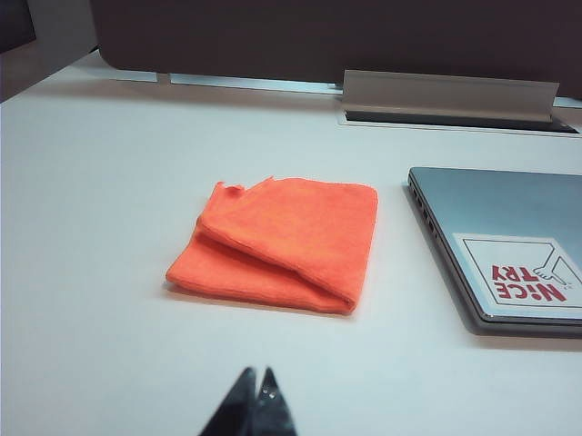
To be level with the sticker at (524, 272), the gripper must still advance 7.8 inches.
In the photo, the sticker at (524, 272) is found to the right of the gripper.
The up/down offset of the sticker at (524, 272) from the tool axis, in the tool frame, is 4.5 inches down.
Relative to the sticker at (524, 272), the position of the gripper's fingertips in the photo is lower.
